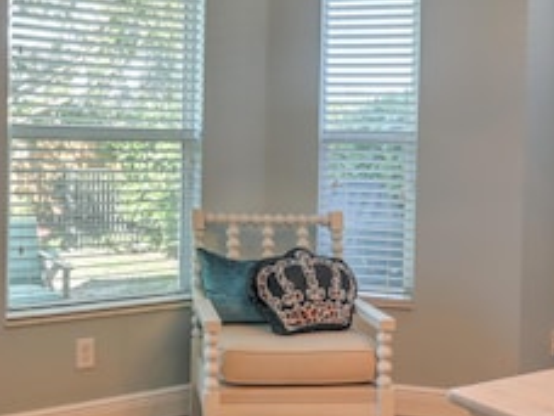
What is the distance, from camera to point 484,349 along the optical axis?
3282 millimetres

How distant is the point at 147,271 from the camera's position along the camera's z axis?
3.09m

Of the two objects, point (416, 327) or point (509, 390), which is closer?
point (509, 390)

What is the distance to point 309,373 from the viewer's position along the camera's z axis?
8.54ft

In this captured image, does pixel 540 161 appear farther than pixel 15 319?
Yes

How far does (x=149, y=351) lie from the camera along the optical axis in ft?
10.2

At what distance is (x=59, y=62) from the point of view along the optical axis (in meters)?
2.76

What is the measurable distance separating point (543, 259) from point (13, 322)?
7.37 feet

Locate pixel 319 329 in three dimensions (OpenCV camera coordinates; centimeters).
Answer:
(15, 46, 282)

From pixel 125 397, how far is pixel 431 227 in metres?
1.51

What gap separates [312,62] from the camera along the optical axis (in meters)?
3.31

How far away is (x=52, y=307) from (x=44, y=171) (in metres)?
0.55

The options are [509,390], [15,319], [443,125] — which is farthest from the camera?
[443,125]

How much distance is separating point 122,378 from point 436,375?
4.50 ft

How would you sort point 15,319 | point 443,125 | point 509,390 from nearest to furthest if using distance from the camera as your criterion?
point 509,390, point 15,319, point 443,125

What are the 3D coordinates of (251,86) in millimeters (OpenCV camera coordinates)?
(-130, -564, 3299)

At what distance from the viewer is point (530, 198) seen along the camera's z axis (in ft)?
10.6

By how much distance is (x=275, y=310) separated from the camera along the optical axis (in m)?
2.79

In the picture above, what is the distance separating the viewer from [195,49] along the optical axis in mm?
3122

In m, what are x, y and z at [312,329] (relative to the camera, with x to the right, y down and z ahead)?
(0.12, 0.45, 2.81)

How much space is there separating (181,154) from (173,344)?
830 mm

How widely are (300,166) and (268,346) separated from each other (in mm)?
1016
